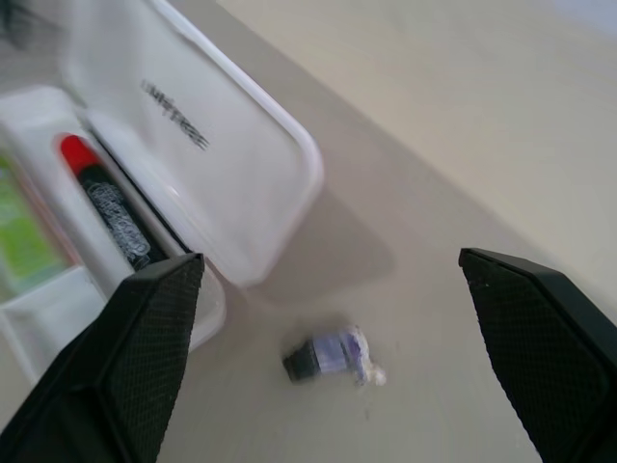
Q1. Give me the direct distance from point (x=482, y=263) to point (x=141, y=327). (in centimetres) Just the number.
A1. 7.6

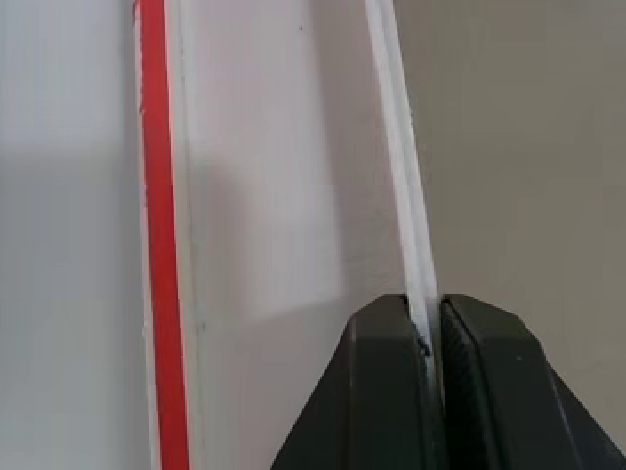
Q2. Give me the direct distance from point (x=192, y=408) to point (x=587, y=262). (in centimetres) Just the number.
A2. 6.6

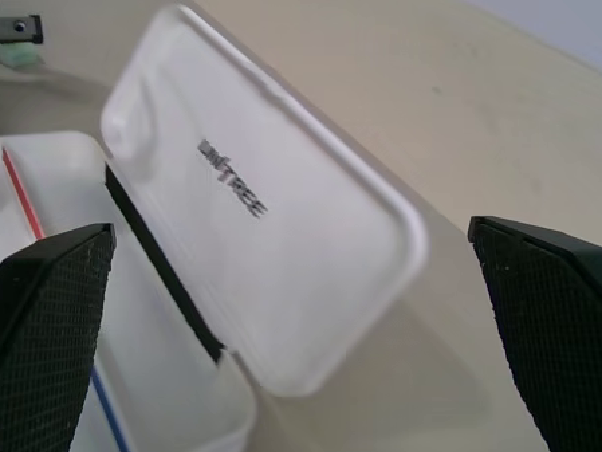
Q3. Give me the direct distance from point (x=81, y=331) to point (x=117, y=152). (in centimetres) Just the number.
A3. 21.6

